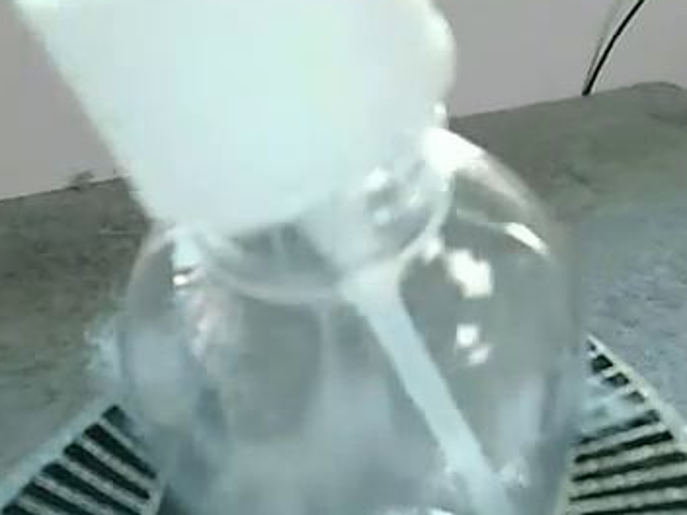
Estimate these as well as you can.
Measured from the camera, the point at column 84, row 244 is 0.421 meters away.
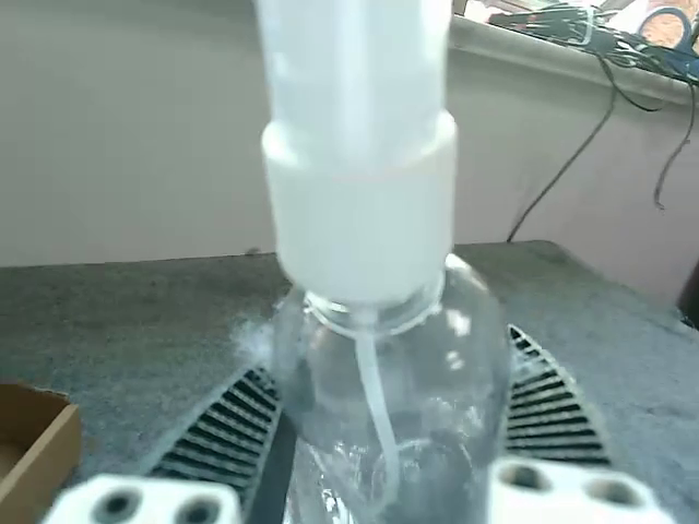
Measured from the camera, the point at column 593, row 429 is 0.086 meters away.
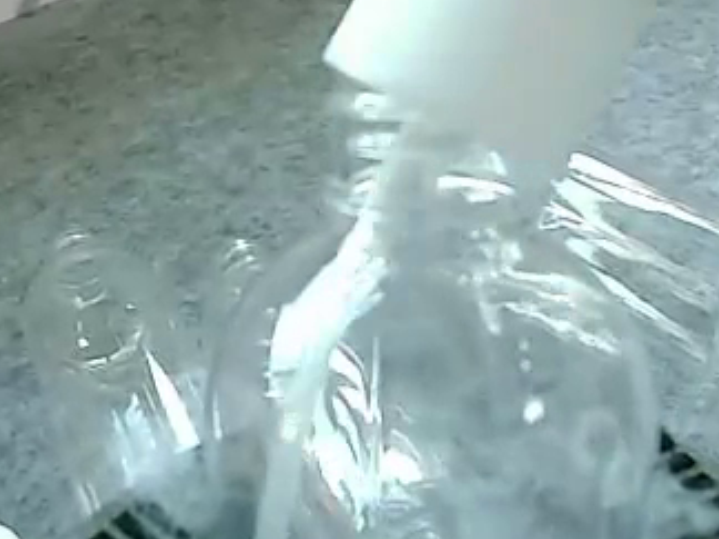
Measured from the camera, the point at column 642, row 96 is 0.371 meters away.
